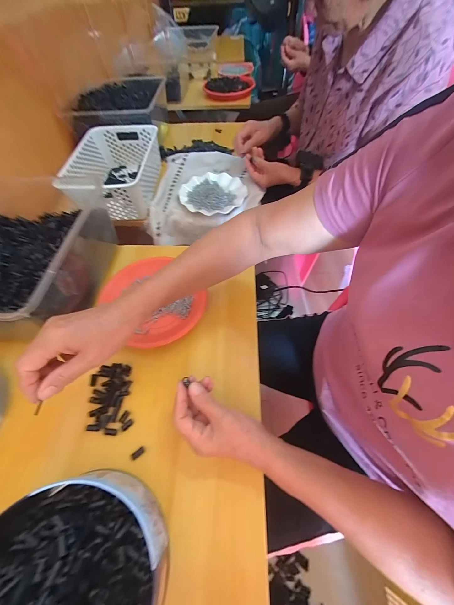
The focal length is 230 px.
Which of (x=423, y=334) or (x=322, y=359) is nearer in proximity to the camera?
(x=423, y=334)

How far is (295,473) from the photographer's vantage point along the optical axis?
10.90 inches

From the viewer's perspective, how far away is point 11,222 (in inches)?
19.62

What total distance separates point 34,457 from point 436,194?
0.538 meters

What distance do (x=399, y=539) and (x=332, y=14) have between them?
740 millimetres

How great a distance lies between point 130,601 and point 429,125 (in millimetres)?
515

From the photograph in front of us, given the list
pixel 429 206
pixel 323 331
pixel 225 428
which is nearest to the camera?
pixel 429 206

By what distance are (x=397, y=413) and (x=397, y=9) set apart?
0.662 meters

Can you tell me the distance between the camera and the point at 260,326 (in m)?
0.562

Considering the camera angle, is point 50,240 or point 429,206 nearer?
point 429,206

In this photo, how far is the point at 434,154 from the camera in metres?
0.178

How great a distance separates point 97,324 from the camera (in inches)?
10.13

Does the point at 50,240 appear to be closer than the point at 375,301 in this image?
No

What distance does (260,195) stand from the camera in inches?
26.07

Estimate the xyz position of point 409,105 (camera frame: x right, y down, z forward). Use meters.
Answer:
(0.360, -0.388, 0.462)

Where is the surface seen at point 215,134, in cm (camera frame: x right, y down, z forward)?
(-4.4, -66.0, 91.8)

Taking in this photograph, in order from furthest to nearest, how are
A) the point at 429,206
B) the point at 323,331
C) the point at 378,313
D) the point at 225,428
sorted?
the point at 323,331, the point at 225,428, the point at 378,313, the point at 429,206

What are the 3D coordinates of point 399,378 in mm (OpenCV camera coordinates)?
(158, 70, 215)

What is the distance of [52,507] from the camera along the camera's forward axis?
0.279 meters

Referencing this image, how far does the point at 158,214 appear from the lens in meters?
0.636

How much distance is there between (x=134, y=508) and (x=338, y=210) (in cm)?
38.4

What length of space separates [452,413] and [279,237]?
0.249 meters

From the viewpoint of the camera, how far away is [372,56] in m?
0.455
